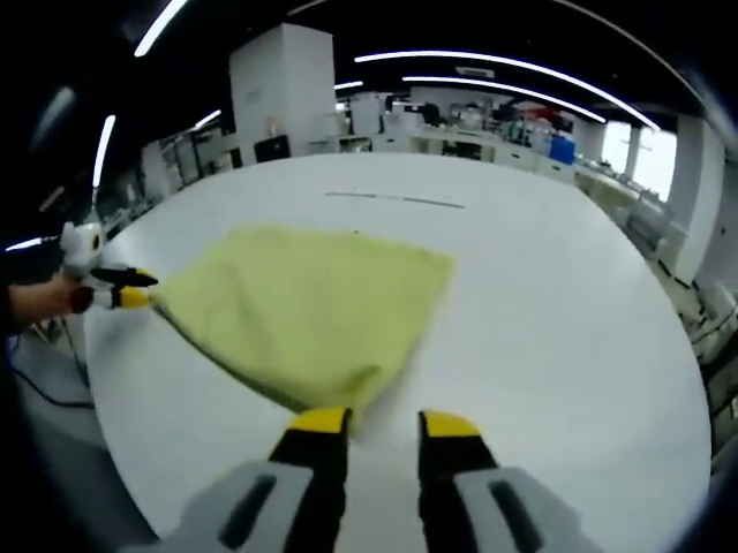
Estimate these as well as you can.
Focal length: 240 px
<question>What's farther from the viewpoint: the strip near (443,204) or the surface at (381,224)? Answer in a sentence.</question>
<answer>The strip near (443,204) is the more distant one.</answer>
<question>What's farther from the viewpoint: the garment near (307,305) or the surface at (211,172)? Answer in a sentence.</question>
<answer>The surface at (211,172) is the more distant one.</answer>
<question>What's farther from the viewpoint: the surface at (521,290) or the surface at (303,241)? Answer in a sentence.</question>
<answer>The surface at (303,241) is the more distant one.</answer>
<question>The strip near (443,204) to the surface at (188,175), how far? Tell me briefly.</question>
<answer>approx 6.28 m</answer>
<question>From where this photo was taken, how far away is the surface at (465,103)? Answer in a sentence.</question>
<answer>Its depth is about 4.08 m.</answer>
